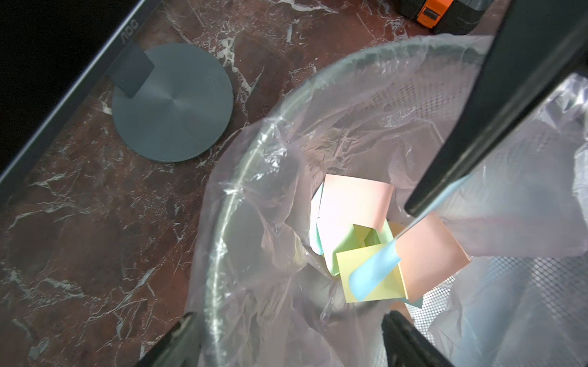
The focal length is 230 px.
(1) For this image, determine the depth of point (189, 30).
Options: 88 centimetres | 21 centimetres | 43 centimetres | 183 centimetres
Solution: 43 centimetres
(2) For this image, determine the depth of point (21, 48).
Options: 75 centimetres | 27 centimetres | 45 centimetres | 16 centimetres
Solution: 16 centimetres
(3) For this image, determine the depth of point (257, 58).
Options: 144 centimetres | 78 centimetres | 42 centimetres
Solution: 42 centimetres
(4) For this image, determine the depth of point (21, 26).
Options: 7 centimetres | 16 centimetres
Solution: 16 centimetres
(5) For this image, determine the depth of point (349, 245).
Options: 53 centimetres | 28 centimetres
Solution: 28 centimetres
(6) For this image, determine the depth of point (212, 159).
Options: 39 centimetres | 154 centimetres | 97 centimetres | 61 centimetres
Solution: 39 centimetres
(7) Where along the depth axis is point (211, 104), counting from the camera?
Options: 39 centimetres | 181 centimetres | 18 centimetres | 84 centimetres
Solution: 39 centimetres
